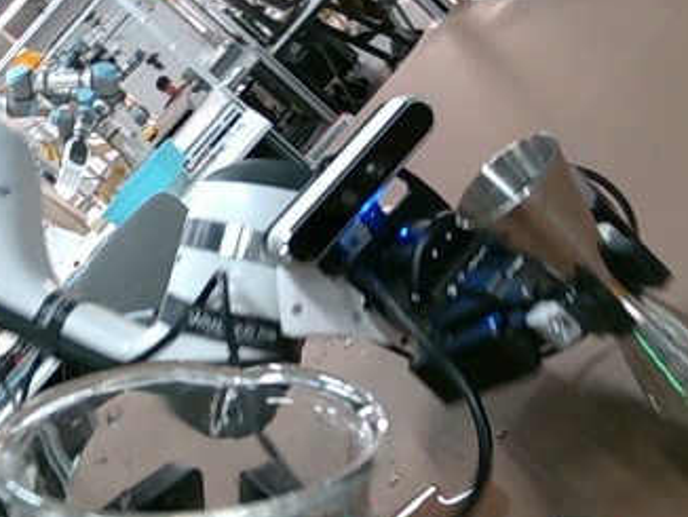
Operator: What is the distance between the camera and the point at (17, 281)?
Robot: 518 millimeters.
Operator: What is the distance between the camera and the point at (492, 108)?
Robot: 971 millimeters.
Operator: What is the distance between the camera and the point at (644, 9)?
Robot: 833 millimeters.
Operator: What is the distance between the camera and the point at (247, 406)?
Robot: 142 millimeters.
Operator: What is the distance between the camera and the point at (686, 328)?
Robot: 387 millimeters.
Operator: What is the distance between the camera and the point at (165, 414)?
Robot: 140 millimeters.
